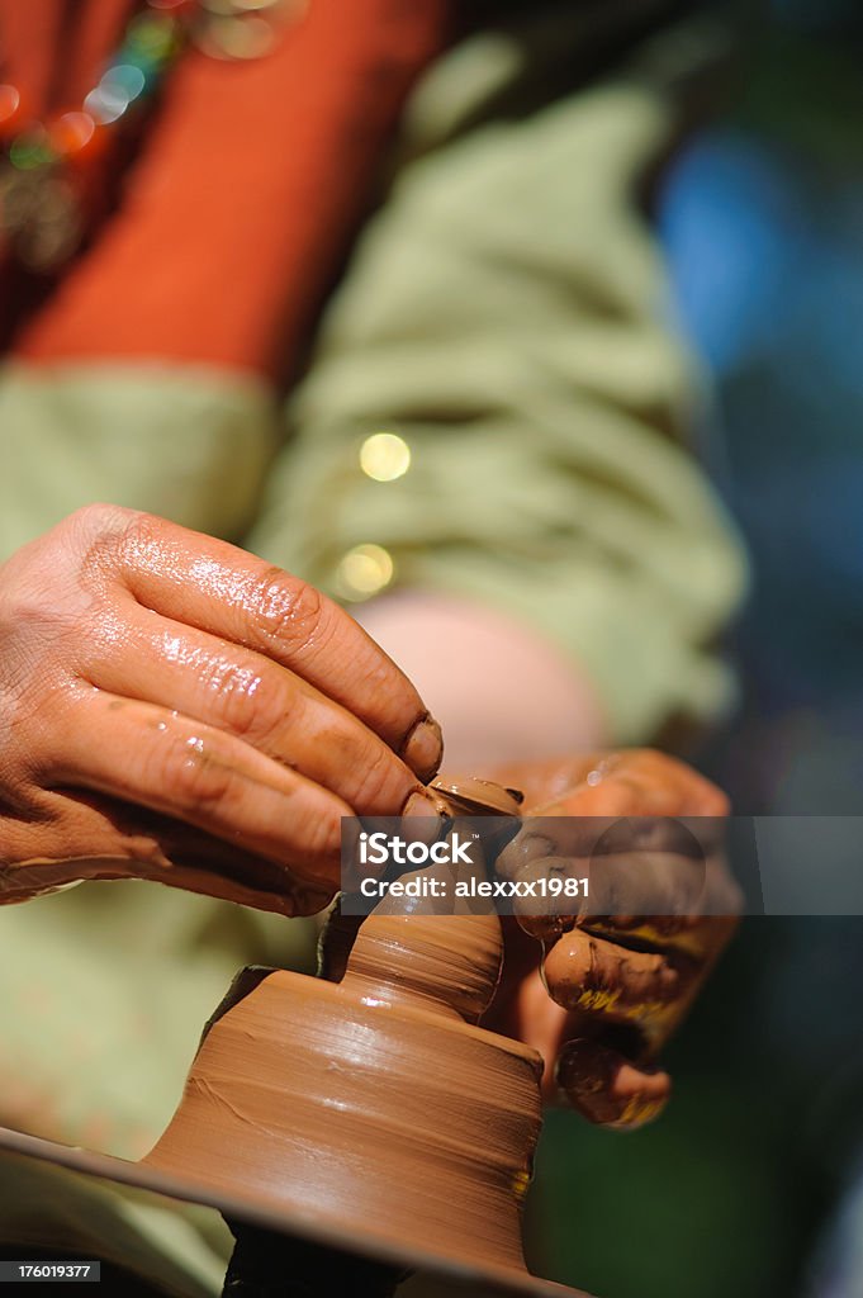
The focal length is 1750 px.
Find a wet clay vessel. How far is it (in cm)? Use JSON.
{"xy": [370, 1094], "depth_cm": 41.8}
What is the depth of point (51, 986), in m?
0.551
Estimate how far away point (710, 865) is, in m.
0.459
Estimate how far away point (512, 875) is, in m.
0.425
